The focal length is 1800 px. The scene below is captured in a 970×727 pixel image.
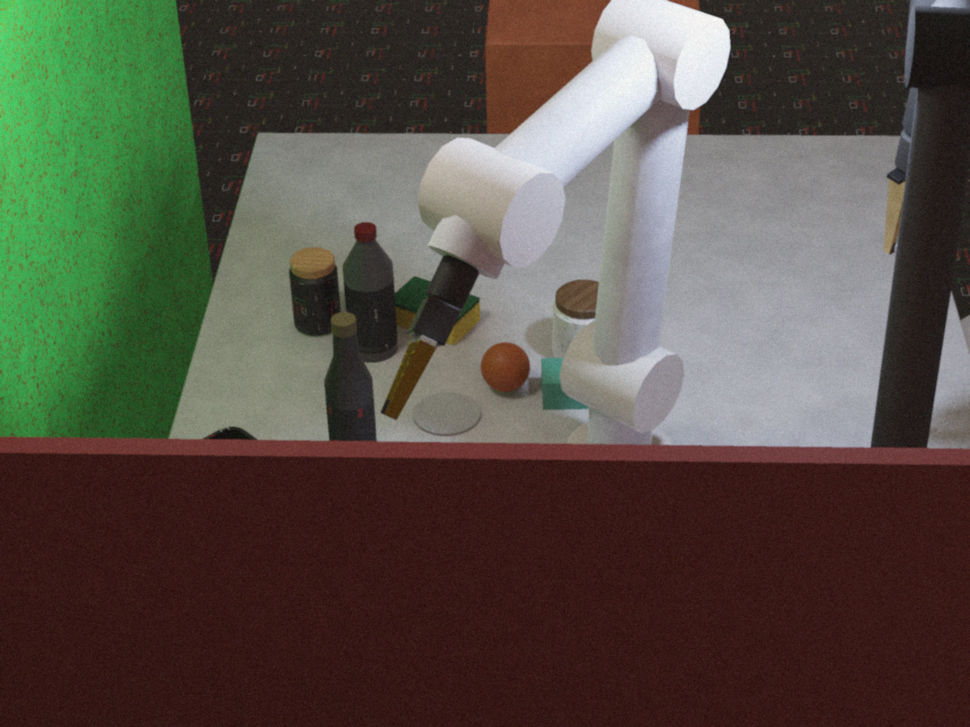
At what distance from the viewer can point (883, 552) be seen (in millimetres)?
1438

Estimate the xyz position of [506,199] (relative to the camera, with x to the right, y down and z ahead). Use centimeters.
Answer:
(2.1, -16.3, 179.5)

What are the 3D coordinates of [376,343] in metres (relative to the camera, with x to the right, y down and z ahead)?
(-0.149, -0.027, 2.461)

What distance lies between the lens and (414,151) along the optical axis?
2.947 meters

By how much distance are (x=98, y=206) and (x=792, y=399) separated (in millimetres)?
967

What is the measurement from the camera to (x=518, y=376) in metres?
2.385

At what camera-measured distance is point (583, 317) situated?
240.1 cm

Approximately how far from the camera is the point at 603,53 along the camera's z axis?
1941mm

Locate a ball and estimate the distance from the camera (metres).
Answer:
(505,367), 2.377 metres

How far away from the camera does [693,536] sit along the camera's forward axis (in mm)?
1436

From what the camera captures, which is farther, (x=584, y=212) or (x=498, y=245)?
(x=584, y=212)

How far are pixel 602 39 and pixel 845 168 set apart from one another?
101.7 cm

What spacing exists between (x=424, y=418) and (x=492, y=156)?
60.9cm

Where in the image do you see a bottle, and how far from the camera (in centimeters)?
(348, 386), 219.1 centimeters

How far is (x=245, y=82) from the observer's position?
5176 mm

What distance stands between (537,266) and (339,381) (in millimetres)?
565

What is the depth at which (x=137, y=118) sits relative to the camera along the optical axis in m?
2.632

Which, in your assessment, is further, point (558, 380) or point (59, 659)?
point (558, 380)

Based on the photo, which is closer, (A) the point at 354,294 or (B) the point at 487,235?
(B) the point at 487,235
